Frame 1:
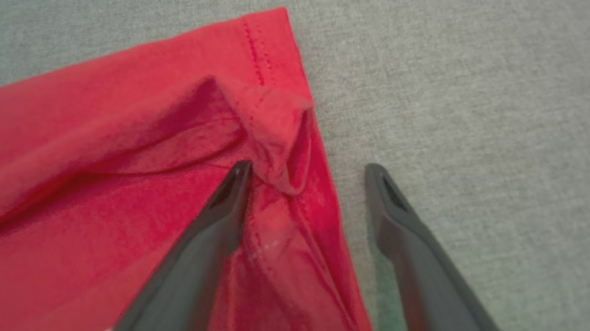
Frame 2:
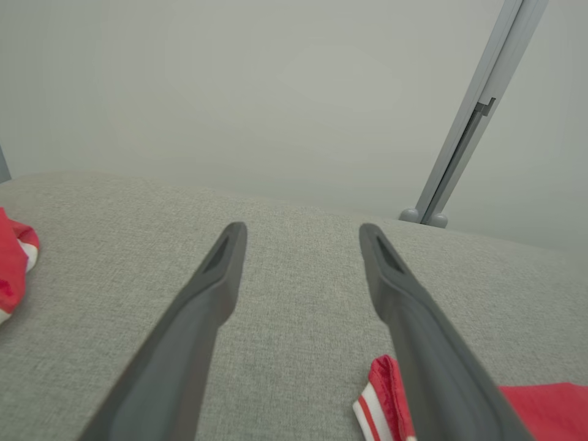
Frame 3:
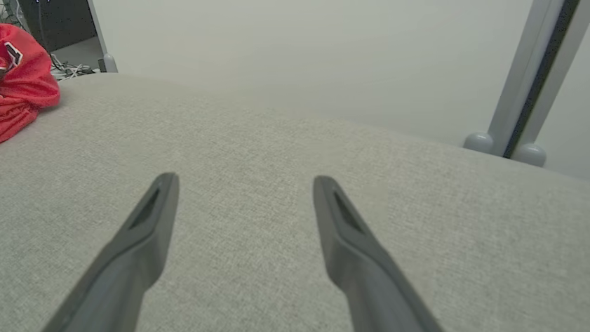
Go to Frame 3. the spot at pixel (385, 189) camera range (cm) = 26.9
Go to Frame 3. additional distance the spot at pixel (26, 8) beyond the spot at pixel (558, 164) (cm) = 99.0
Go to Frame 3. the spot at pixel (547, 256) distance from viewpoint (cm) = 21.8
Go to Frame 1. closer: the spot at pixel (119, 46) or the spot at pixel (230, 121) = spot at pixel (230, 121)
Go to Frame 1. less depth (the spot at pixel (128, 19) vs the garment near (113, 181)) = garment near (113, 181)
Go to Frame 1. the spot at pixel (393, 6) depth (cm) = 12.4
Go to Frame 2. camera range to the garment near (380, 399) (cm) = 16.9
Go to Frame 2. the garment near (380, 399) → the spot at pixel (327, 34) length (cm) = 54.6
